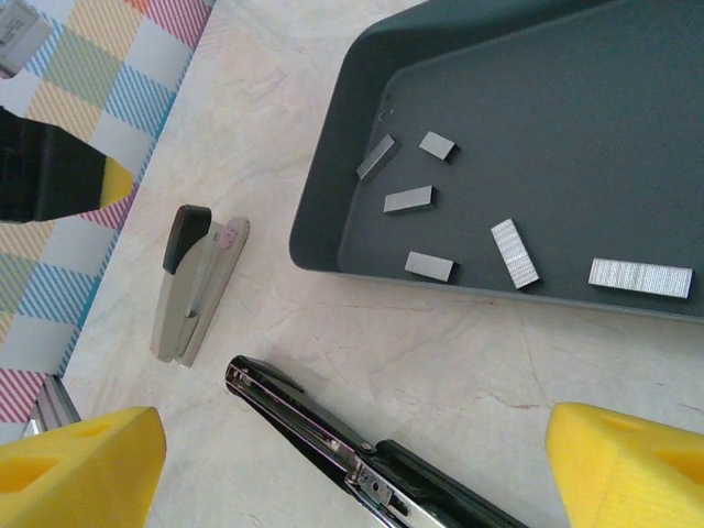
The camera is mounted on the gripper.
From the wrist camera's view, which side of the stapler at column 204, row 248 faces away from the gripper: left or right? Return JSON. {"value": "left"}
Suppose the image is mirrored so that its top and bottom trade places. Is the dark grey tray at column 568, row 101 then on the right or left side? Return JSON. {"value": "right"}
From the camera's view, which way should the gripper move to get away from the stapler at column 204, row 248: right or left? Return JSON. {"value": "right"}
